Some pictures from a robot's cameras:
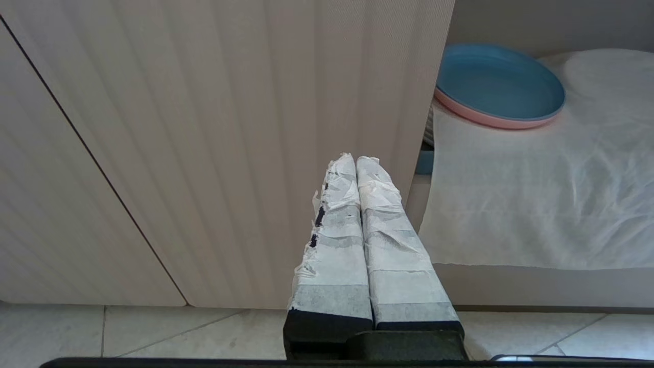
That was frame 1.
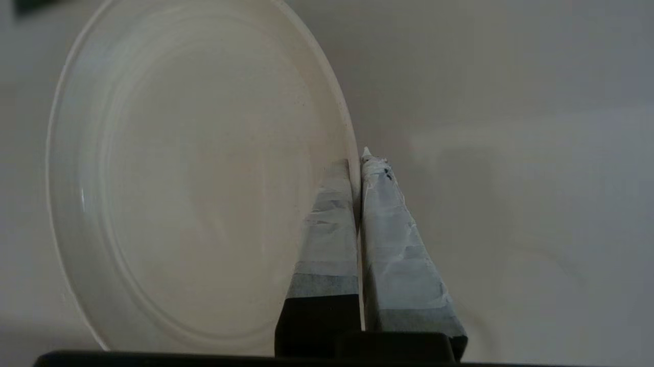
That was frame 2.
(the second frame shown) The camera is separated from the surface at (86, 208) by 20.2 centimeters.
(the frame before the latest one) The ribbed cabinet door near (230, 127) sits 37.1 centimeters from the camera.
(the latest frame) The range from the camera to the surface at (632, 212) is 13.4 centimeters.
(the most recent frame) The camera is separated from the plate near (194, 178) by 19.7 centimeters.
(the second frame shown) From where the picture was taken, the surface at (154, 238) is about 20.1 centimeters away.
